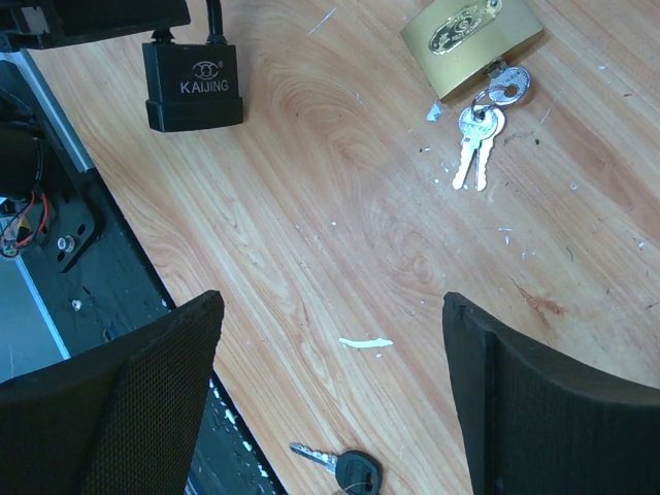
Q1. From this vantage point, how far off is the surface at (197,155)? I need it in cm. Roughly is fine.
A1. Seen from the camera, the surface at (197,155) lies at a depth of 32 centimeters.

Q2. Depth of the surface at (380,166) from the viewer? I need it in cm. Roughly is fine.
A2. The range from the camera to the surface at (380,166) is 25 centimeters.

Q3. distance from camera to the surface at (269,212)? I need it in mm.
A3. The z-distance from the camera to the surface at (269,212) is 291 millimeters.

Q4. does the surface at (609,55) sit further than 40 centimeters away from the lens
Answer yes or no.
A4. no

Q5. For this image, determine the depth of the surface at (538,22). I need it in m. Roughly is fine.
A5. In this image, the depth of the surface at (538,22) is roughly 0.20 meters.

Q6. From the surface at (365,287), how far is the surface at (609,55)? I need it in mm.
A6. A string stretched from the surface at (365,287) to the surface at (609,55) would measure 169 millimeters.

